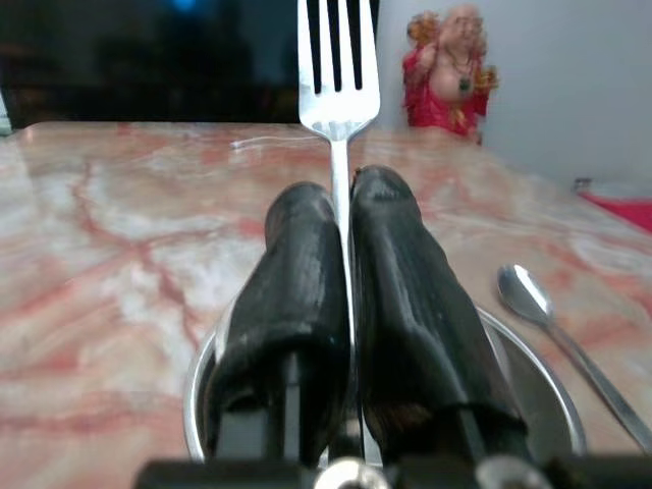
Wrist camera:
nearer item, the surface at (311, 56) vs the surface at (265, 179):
The surface at (311, 56)
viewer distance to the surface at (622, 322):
0.31 meters
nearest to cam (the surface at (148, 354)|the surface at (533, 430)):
The surface at (533, 430)
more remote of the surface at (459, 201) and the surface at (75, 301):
The surface at (459, 201)
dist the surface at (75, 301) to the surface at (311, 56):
0.27 meters
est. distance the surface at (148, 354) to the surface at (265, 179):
0.34 meters
